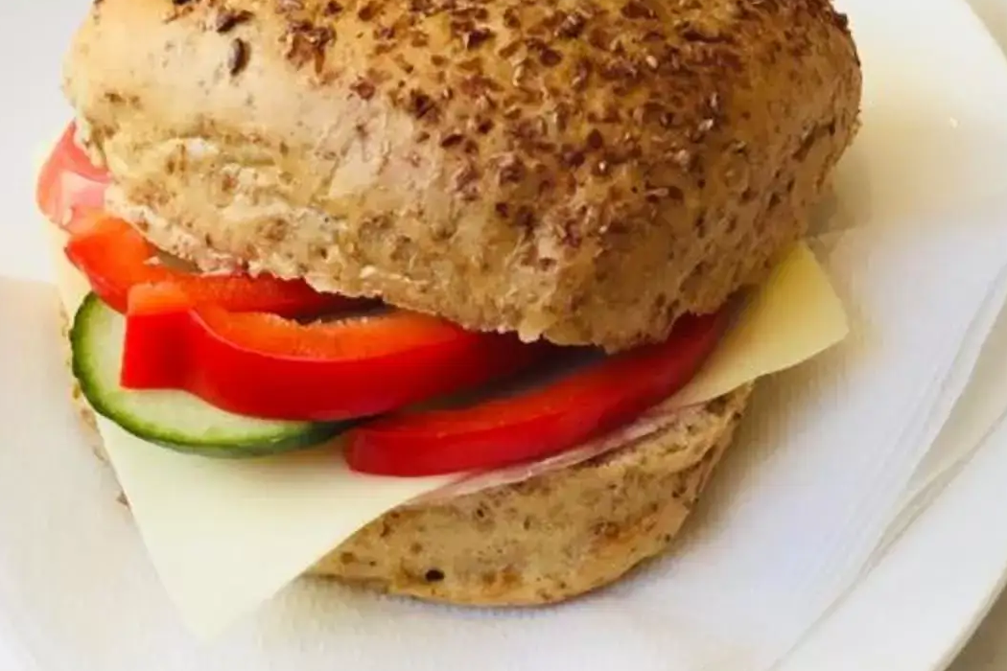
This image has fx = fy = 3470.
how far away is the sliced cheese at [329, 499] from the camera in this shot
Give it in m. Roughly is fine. About 0.46 meters.
